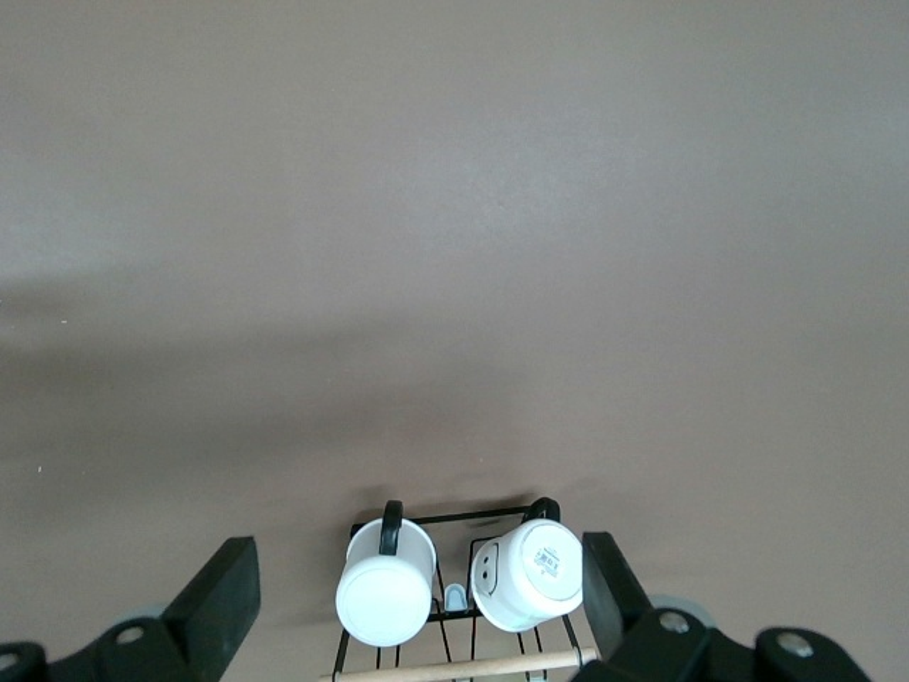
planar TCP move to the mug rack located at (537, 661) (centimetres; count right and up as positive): (+8, -26)
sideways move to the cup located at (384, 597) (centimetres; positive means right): -5
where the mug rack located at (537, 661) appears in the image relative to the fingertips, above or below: below
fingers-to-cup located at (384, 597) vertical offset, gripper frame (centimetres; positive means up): -20
